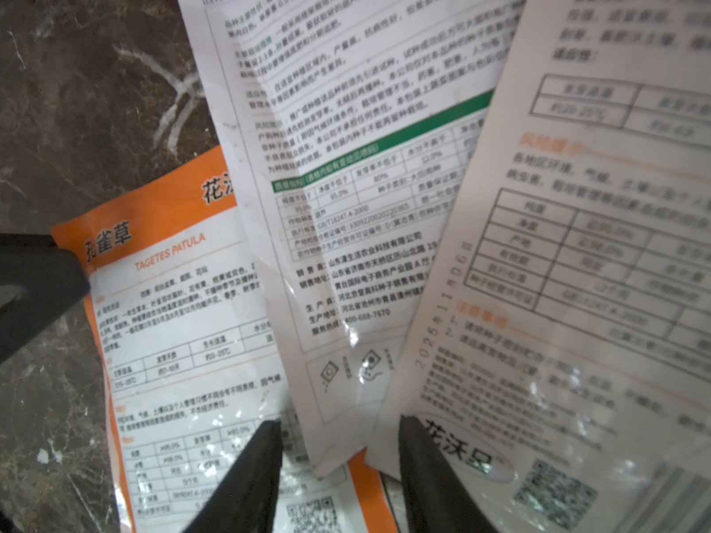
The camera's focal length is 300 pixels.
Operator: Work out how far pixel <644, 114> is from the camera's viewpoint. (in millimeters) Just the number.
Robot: 73
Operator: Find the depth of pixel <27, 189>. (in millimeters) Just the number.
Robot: 145
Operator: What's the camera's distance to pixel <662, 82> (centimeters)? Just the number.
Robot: 7.2
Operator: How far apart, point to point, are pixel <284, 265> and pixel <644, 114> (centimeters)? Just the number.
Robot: 9.8
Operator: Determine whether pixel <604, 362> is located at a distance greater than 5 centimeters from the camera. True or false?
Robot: True.
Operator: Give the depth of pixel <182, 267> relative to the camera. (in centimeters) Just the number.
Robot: 10.6
